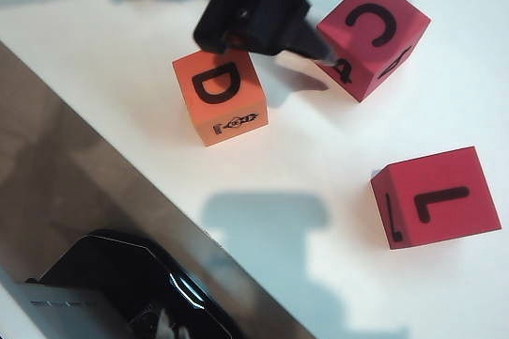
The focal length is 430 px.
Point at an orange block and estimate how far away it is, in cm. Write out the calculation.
Pixel: (224, 98)
Endpoints: (186, 104), (257, 79)
Apparent span = √((257 - 186)² + (104 - 79)²) = 75 px
True span ≈ 5.0 cm
Distance = focal length × true span / apparent span = 430 × 5.0 / 75 = 28.7 cm
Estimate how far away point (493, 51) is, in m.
0.31
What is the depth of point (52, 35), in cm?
37.0
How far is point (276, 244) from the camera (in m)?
0.31
